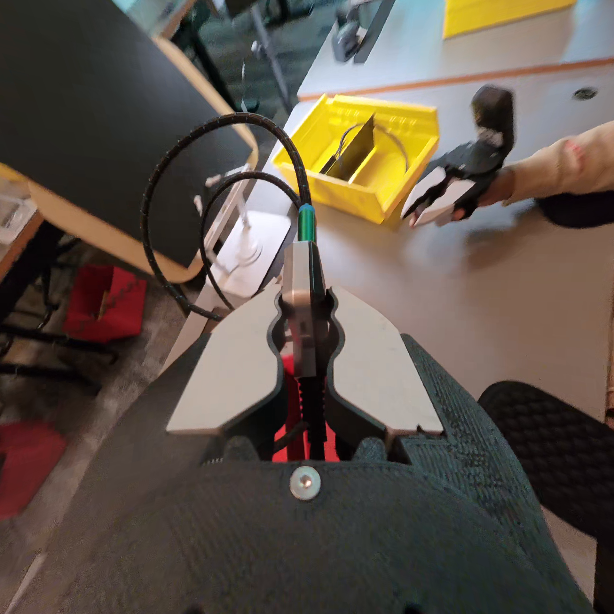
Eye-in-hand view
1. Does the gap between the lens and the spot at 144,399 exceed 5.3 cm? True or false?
True
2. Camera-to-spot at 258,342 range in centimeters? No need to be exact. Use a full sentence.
The spot at 258,342 has a depth from the camera of 9 cm.
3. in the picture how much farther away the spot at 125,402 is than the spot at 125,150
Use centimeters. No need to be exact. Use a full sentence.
From the camera, the spot at 125,402 is more distant than the spot at 125,150 by 113 cm.
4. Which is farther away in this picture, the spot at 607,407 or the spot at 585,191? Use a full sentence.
Of the spot at 607,407 and the spot at 585,191, the one farther from the camera is the spot at 585,191.
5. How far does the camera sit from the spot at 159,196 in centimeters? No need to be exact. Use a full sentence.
The z-distance from the camera to the spot at 159,196 is 42 cm.
